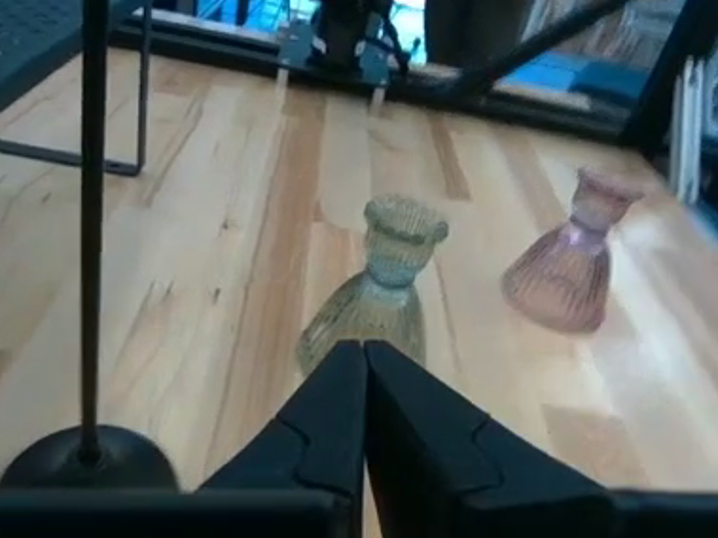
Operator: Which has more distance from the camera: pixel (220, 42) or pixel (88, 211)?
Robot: Pixel (220, 42)
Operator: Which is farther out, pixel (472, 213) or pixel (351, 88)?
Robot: Pixel (351, 88)
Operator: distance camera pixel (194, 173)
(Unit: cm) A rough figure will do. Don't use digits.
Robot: Forty-eight centimetres
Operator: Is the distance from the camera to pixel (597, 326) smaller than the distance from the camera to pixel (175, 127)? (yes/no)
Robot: Yes
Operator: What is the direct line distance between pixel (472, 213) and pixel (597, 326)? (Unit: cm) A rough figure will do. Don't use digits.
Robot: Fifteen centimetres
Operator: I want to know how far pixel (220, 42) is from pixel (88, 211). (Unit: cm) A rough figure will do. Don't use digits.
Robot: Sixty-one centimetres
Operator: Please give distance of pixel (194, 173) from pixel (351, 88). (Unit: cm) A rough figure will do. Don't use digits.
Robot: Twenty-nine centimetres
